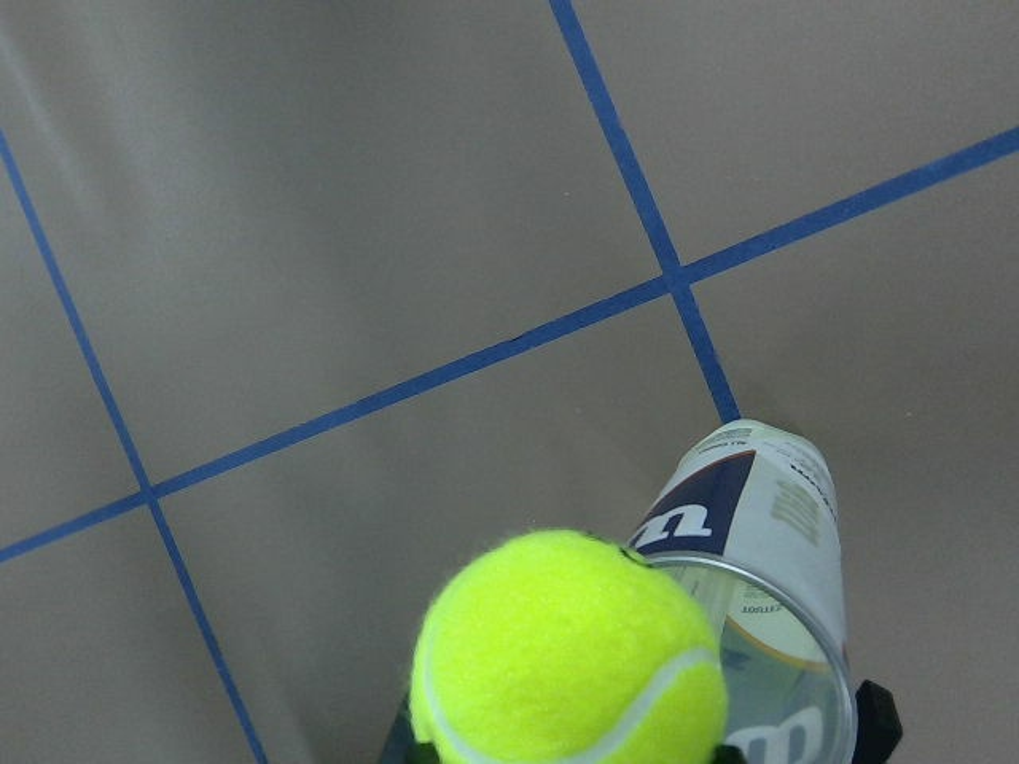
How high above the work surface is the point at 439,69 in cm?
0.0
